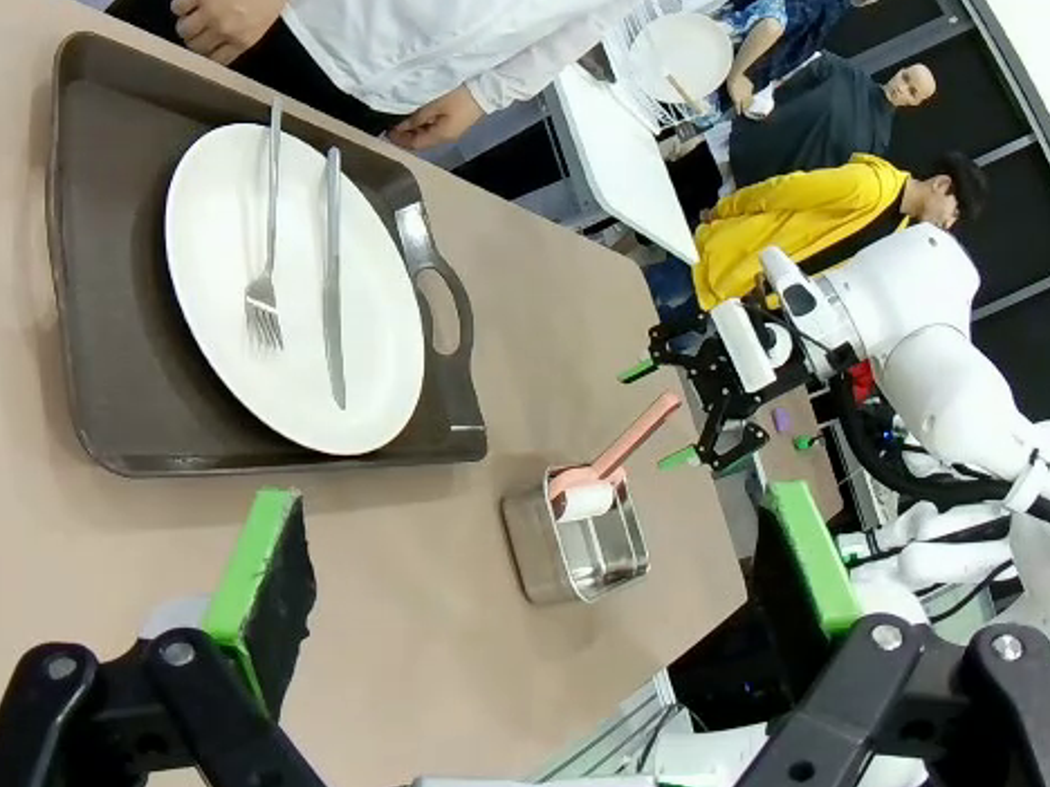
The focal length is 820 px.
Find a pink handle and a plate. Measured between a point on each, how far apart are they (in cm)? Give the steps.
Pink handle: at (667, 404), depth ~ 75.9 cm
Plate: at (218, 184), depth ~ 52.9 cm
Offset in the image plane ~ 39.0 cm
Depth offset = 75.9 - 52.9 = 23.0 cm
Straight-line distance = sqrt(offset in the image plane**2 + depth offset**2) = sqrt(39.0**2 + 23.0**2) = 45.3 cm
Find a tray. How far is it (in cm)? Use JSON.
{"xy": [153, 413], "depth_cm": 43.4}
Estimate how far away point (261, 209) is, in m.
0.56
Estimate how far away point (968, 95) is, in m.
3.53
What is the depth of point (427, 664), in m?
0.54
